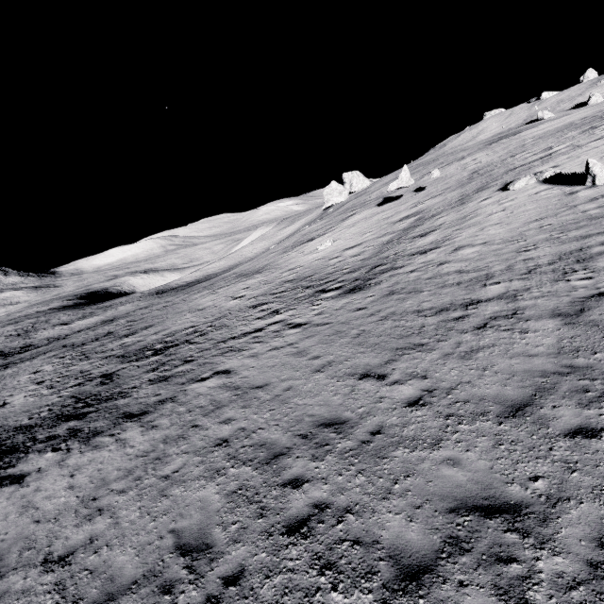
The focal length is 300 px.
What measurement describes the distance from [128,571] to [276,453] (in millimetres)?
3742

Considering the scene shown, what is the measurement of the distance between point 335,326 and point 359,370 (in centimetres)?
450

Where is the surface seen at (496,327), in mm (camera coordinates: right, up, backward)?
(6302, -809, -9766)

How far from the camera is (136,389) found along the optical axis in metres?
16.0

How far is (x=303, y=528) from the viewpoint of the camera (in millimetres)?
5812

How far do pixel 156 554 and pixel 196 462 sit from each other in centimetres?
246

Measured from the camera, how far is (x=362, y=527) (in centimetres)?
546

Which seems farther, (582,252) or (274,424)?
(582,252)

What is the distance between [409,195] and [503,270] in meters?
26.6

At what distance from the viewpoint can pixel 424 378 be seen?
28.7ft

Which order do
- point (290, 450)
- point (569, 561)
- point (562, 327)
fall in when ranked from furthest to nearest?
1. point (562, 327)
2. point (290, 450)
3. point (569, 561)

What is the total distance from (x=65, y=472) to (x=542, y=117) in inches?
3840

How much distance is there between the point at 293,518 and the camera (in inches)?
240

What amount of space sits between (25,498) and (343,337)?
40.5 ft

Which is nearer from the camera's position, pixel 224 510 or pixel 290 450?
pixel 224 510

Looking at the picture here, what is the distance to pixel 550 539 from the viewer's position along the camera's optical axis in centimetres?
438

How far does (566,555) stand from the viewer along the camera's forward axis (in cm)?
415

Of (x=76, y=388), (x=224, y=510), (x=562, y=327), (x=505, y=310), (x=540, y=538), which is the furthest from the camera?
(x=76, y=388)

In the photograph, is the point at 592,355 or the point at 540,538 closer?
the point at 540,538

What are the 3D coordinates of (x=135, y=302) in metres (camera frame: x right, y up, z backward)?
(-36.23, -0.10, -65.69)

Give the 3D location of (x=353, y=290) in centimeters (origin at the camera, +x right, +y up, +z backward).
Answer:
(313, 72, -1836)

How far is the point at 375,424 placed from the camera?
25.5 feet

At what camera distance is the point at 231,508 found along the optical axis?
685 cm
